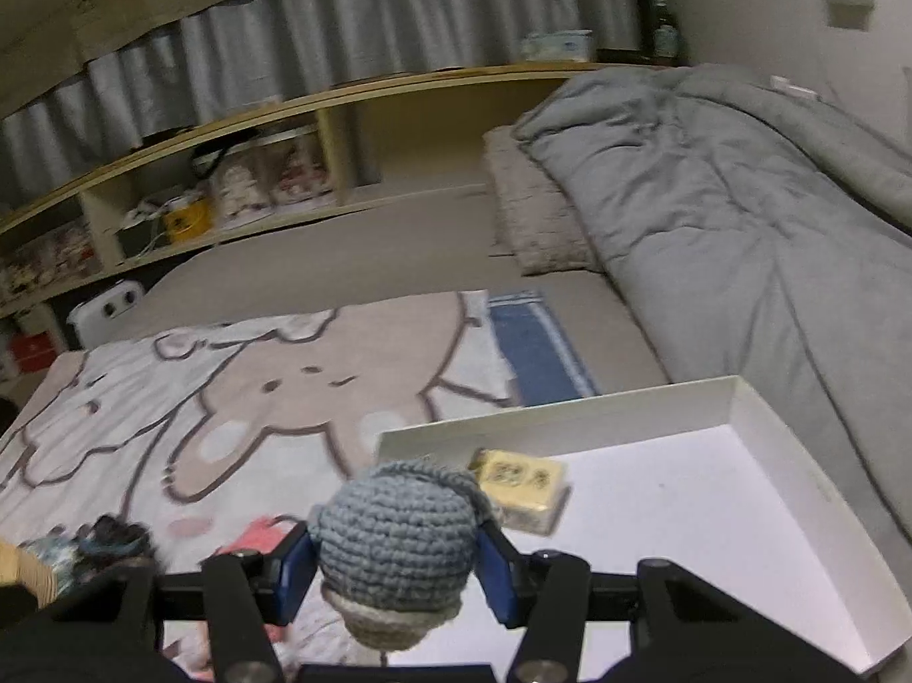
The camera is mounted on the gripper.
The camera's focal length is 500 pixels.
(1) With the grey crochet toy as reference, answer right or left: where is the white tray at (695,475) in the image? Answer in JSON.
Solution: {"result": "right"}
(2) The white tray at (695,475) is fixed in place. Closer to the camera or farther from it: which way does the grey crochet toy have to go to reach it? Answer in JSON.
Solution: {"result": "farther"}
(3) Is the grey crochet toy too wide for a parallel gripper with a 4 inches stroke? Answer in JSON.
Solution: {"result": false}
